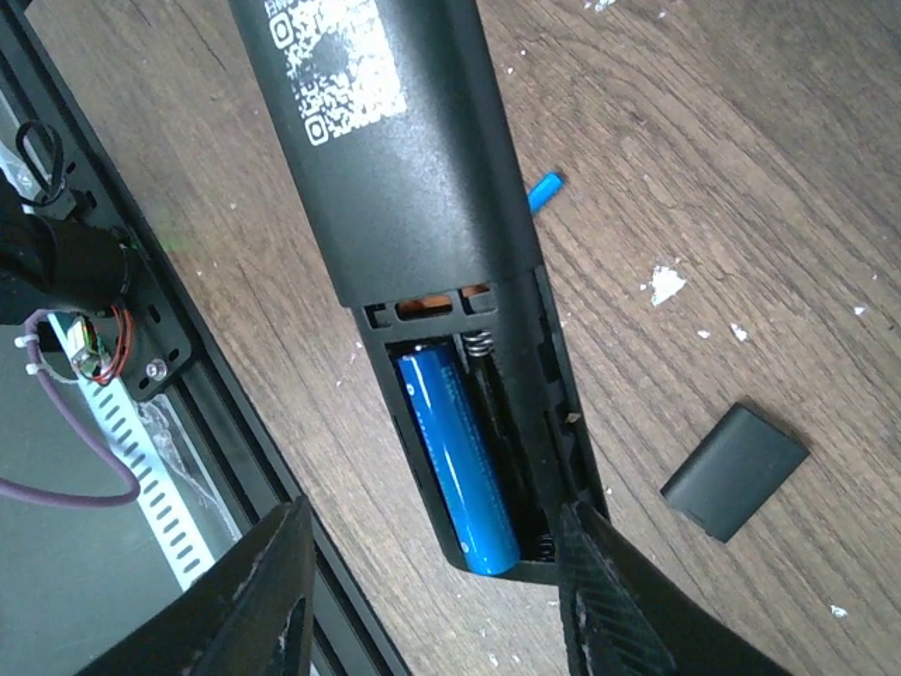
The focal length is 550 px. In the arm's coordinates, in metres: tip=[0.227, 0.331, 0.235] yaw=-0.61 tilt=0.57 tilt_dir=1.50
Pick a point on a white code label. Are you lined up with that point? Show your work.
White code label: at (332, 41)
Spot straight below the gripper: (465, 528)
Gap right in the picture: about -0.011 m
Gap up in the picture: about 0.077 m
Picture right, in the arm's axes = (cos(yaw), sin(yaw)) = (cos(-0.61), sin(-0.61)) = (0.820, -0.573)
Picture up, in the arm's axes = (-sin(yaw), cos(yaw)) = (0.573, 0.820)
Move = gap right * picture right + gap up * picture up = -0.011 * (0.820, -0.573) + 0.077 * (0.573, 0.820) = (0.035, 0.069) m
Goal = tip + move = (0.227, 0.331) + (0.035, 0.069) = (0.262, 0.400) m
Length of the move = sqrt(0.035^2 + 0.069^2) = 0.077 m
Lined up (within 0.02 m)? 0.077 >= 0.02, so no
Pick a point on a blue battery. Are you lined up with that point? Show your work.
Blue battery: at (430, 372)
Spot straight below the gripper: (465, 528)
Gap right in the picture: about -0.004 m
Gap up in the picture: about 0.029 m
Picture right, in the arm's axes = (cos(yaw), sin(yaw)) = (cos(-0.61), sin(-0.61)) = (0.820, -0.573)
Picture up, in the arm's axes = (-sin(yaw), cos(yaw)) = (0.573, 0.820)
Move = gap right * picture right + gap up * picture up = -0.004 * (0.820, -0.573) + 0.029 * (0.573, 0.820) = (0.013, 0.026) m
Goal = tip + move = (0.227, 0.331) + (0.013, 0.026) = (0.240, 0.357) m
Length of the move = sqrt(0.013^2 + 0.026^2) = 0.029 m
Lined up (within 0.02 m)? 0.029 >= 0.02, so no
